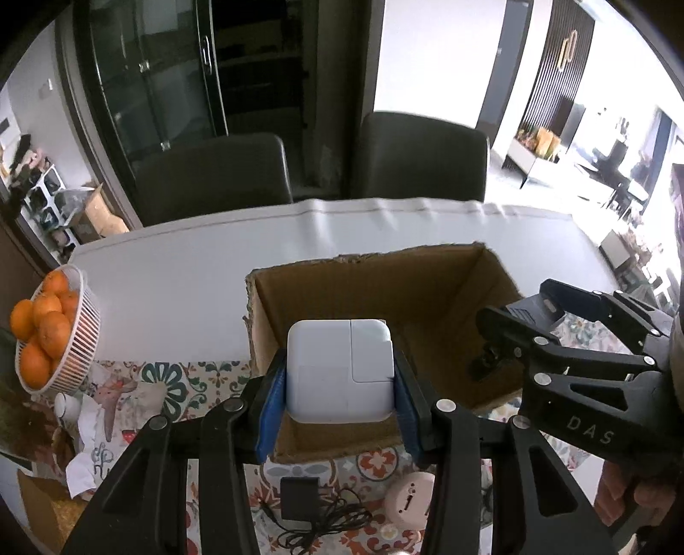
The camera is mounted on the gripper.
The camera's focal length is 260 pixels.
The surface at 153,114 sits 876 millimeters from the camera.
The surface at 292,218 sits 462 millimeters from the camera.
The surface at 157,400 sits 250 millimeters from the camera.
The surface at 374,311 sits 284 millimeters from the camera.
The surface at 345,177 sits 1592 millimeters from the camera.
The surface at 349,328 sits 108 millimeters from the camera.
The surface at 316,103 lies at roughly 1154 millimeters from the camera.
